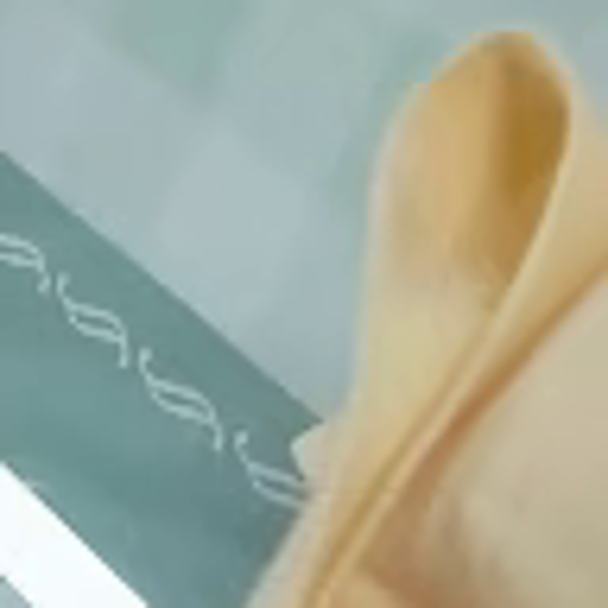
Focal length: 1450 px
**Compute the depth of the surface at 155,212 in camera coordinates. Give it in cm. Digits only.**
35.9

**How far does the surface at 104,243 lie from the point of view of this shot? Give it in cm. Digits only.**
36.9

**Find the depth of the surface at 79,53. Give it in cm. Digits only.**
37.7

**Farther one, the surface at 34,383 or the surface at 294,104?**
surface at 34,383

**Report the depth value at the surface at 174,528. Give it in cm. Digits only.**
34.9

